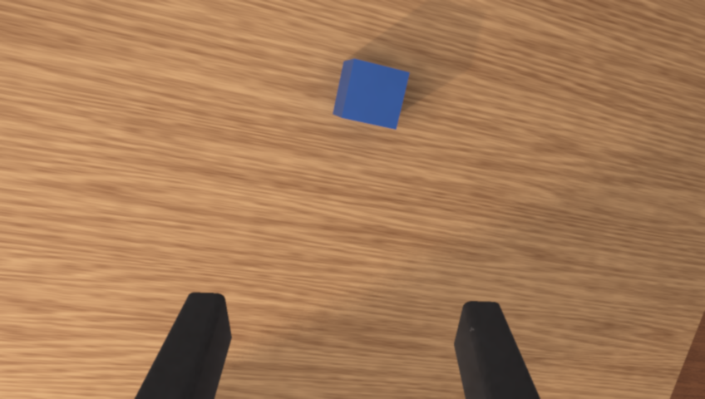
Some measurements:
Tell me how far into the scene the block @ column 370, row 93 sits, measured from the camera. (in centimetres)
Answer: roughly 32.1 cm
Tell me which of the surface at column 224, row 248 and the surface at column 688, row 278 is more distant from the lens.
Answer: the surface at column 688, row 278
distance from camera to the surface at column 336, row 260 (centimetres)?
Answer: roughly 39.0 cm
